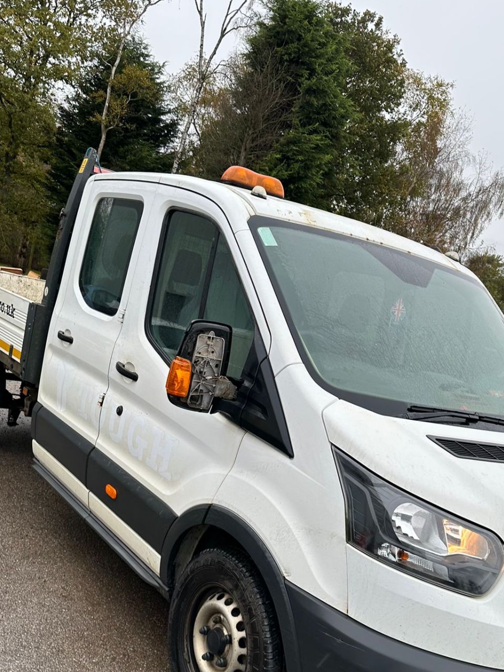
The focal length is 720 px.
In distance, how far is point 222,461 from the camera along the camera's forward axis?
2854 millimetres

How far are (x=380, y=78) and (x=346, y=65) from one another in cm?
713

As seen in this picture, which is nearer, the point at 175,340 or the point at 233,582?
the point at 233,582

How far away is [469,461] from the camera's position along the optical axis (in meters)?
2.38

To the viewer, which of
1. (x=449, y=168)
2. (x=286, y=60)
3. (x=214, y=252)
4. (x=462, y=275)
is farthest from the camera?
(x=449, y=168)

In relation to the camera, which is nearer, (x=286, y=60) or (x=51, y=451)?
(x=51, y=451)

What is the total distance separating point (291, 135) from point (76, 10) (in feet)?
33.6

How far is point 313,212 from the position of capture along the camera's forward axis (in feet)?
11.8

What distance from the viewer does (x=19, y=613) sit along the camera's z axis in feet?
11.8

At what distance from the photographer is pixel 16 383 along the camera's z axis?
6170 millimetres

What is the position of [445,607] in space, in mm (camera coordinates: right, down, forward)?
(595, 833, 2143)

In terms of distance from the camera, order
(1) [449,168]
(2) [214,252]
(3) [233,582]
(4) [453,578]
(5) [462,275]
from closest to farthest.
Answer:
(4) [453,578] < (3) [233,582] < (2) [214,252] < (5) [462,275] < (1) [449,168]

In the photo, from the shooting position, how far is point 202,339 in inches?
107

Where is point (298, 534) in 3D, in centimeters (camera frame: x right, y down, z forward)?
(16, 68, 242)

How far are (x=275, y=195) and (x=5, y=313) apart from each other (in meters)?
2.28

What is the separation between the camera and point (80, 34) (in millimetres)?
28794

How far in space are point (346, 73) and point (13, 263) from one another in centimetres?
2766

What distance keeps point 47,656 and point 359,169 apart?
32.2m

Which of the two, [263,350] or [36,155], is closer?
[263,350]

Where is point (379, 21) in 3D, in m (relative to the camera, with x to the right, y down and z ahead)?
(6.01, -14.70, 35.45)

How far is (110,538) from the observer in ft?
11.9

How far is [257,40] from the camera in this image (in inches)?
1079

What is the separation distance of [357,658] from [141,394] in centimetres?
170
